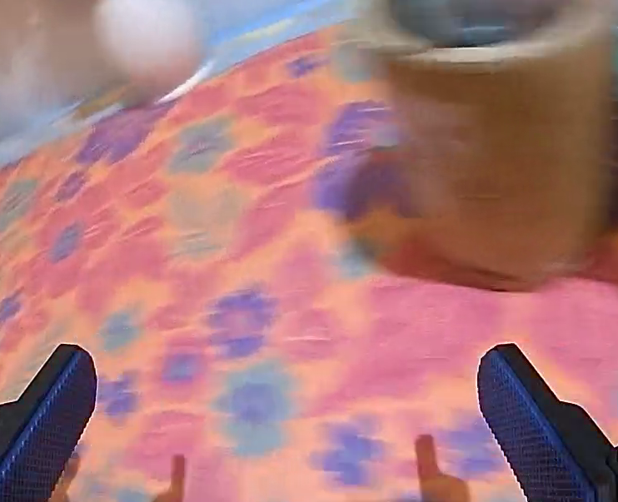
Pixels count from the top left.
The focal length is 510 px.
What's the distance to point [82, 450] from the camera position?
Options: 133 millimeters | 246 millimeters
246 millimeters

Point [116, 374] is how far from the camera?
Options: 163 millimeters | 271 millimeters | 451 millimeters
271 millimeters

Roughly how far is point [82, 450] from point [116, 374] in the actual scene?
Options: 27 millimeters | 49 millimeters
49 millimeters

